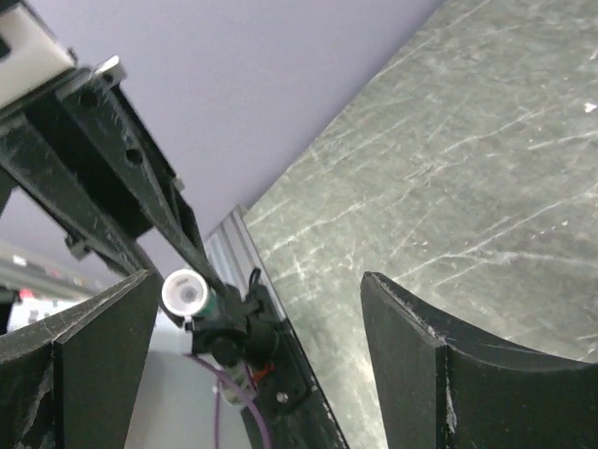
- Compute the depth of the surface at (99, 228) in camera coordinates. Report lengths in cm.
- about 20.1 centimeters
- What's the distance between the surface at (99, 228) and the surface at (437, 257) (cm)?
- about 39.8 centimeters
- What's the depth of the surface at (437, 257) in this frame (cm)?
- about 50.2 centimeters
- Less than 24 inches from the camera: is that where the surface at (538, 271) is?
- yes
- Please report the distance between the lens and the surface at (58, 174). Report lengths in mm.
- about 193 millimeters
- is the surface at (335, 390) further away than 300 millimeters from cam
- yes
